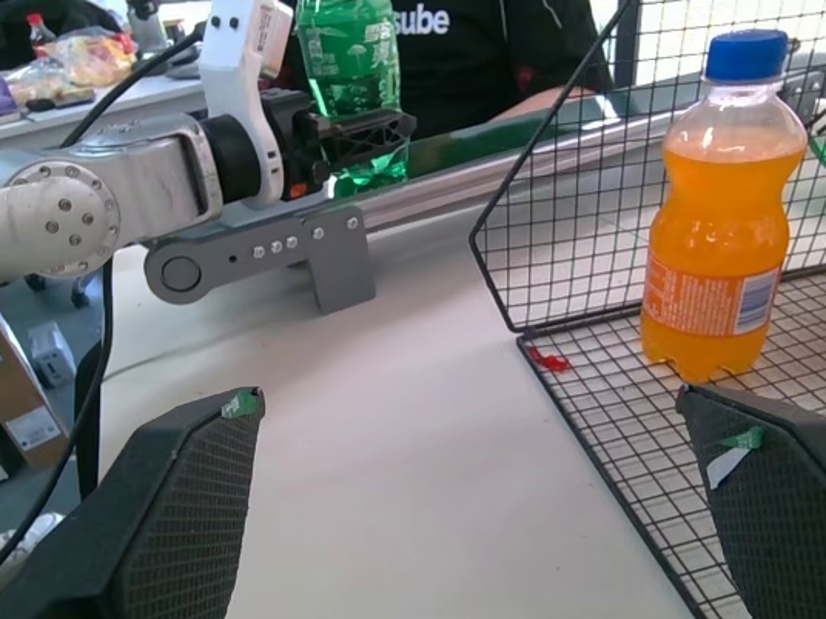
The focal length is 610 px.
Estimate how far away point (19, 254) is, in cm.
28.4
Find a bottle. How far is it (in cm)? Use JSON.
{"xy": [720, 234], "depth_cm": 26.4}
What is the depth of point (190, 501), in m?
0.07
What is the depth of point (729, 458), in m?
0.09
